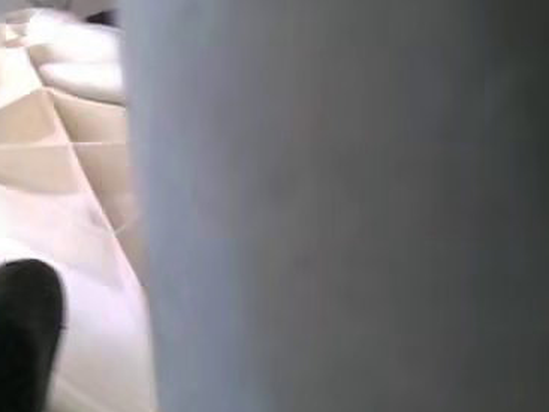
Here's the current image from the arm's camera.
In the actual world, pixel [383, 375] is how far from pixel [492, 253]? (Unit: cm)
1.7 centimetres.
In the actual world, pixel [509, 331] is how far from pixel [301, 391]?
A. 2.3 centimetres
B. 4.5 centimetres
A. 2.3 centimetres
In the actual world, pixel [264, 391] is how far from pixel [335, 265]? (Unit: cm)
1.7 centimetres.
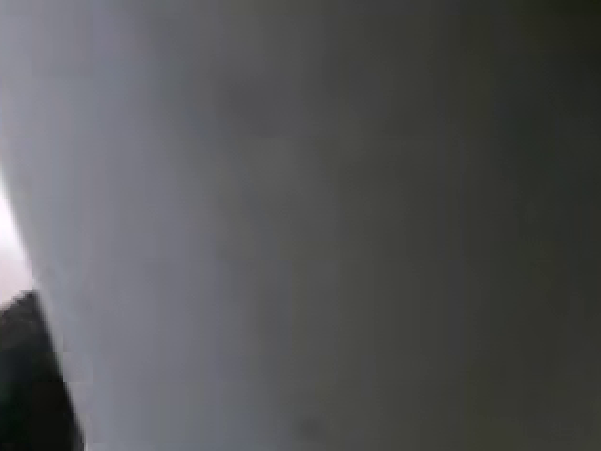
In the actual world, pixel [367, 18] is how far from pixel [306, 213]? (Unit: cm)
1.2 centimetres.
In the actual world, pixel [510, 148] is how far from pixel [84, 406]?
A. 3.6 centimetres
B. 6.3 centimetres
A. 3.6 centimetres
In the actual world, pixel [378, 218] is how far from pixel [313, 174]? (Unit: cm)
0.5 centimetres.
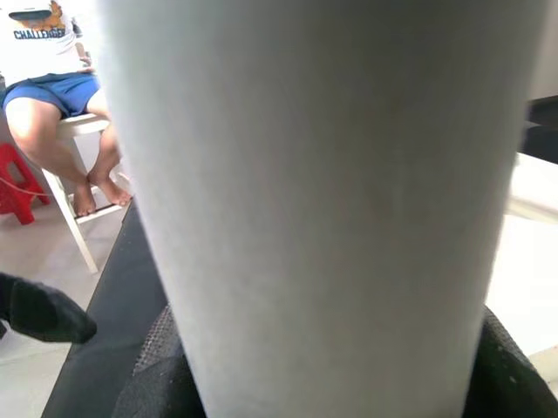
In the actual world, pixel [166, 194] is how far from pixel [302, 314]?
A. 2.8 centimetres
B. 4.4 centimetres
A. 2.8 centimetres
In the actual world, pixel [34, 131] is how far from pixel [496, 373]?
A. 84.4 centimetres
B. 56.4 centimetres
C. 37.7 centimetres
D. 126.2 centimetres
D. 126.2 centimetres
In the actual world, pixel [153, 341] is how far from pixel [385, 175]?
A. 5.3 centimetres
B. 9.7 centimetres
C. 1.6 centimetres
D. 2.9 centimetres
A. 5.3 centimetres
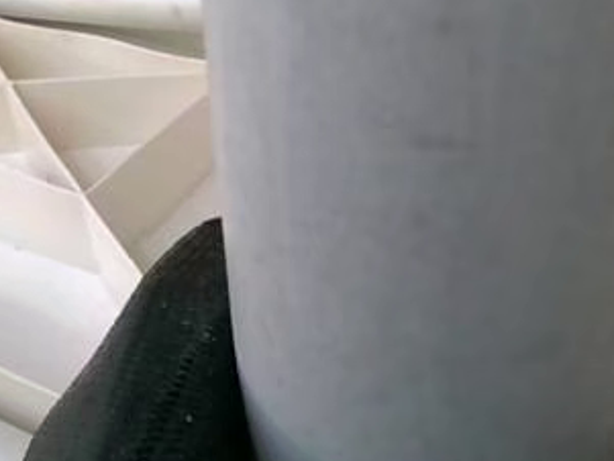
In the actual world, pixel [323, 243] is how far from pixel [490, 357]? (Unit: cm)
1.4 centimetres.
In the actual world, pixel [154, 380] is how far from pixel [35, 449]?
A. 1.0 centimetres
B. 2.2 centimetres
A. 1.0 centimetres
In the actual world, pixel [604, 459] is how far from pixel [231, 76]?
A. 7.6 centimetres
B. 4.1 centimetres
B. 4.1 centimetres
